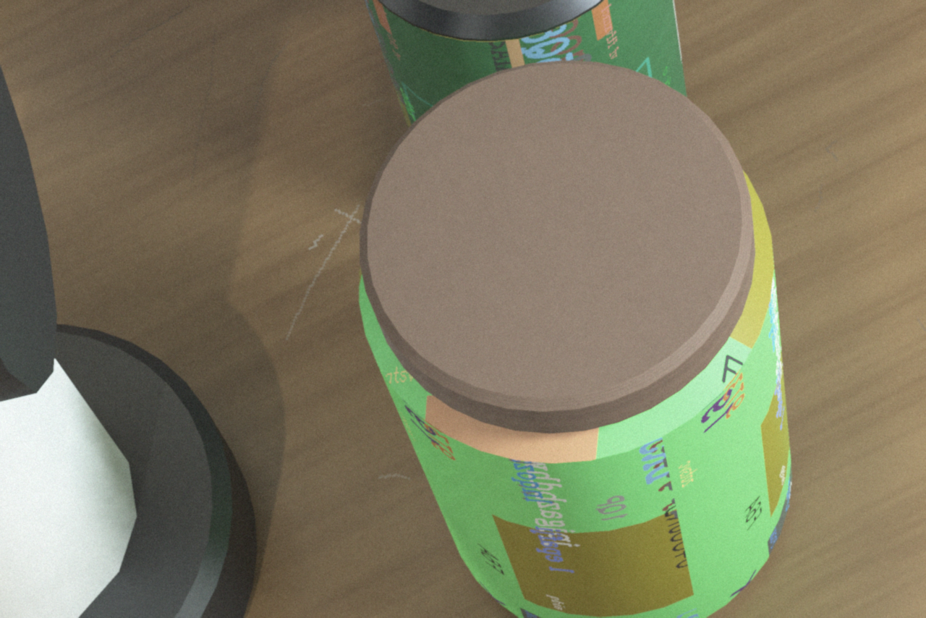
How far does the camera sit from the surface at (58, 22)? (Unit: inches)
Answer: Seen from the camera, the surface at (58, 22) lies at a depth of 28.1 in.
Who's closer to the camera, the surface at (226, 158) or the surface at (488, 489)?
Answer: For the surface at (226, 158) versus the surface at (488, 489), closer to the camera is the surface at (488, 489).
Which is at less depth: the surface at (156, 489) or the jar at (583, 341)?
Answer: Of the jar at (583, 341) and the surface at (156, 489), the one nearer the lens is the jar at (583, 341).
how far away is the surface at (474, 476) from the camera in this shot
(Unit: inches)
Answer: The estimated depth of the surface at (474, 476) from the camera is 20.5 in.
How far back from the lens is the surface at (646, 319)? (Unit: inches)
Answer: The camera is separated from the surface at (646, 319) by 19.2 in.
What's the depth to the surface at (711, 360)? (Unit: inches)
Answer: The distance from the camera to the surface at (711, 360) is 19.5 in.
